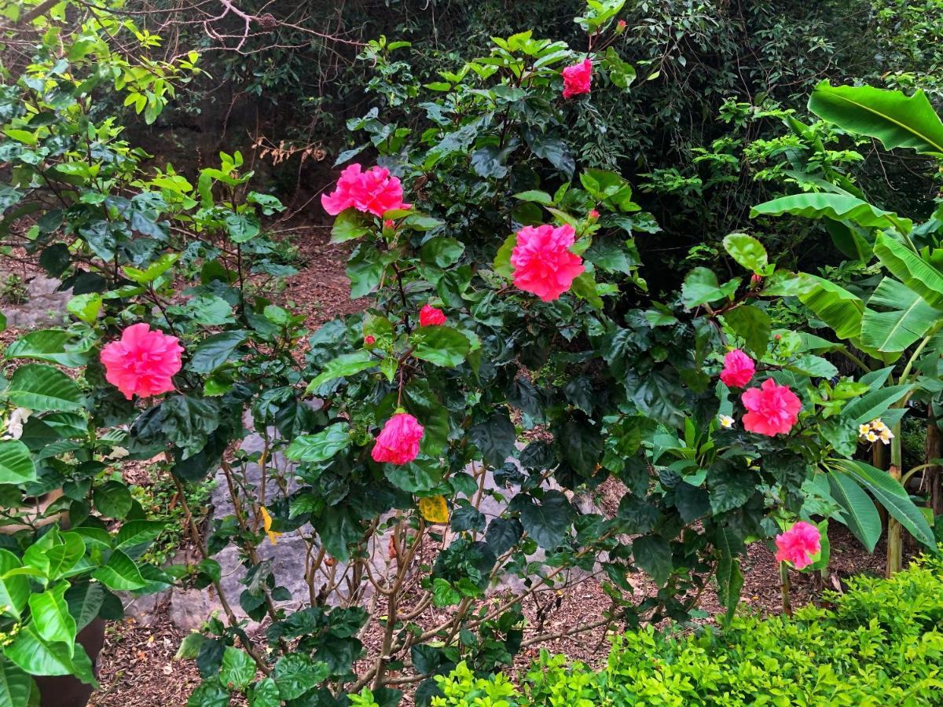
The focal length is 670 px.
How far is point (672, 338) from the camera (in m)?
0.982
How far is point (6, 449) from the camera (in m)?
0.860
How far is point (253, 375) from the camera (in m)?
1.095
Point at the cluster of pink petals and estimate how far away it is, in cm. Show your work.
Pixel: (365, 192)
Opposite edges: (321, 195), (401, 189)
Size in the image = sqrt((401 - 321)^2 + (195 - 189)^2) = 80 px
Real size ≈ 10.8 cm
Depth = focal length * real size / size in the image = 670 * 10.8 / 80 = 90.5 cm
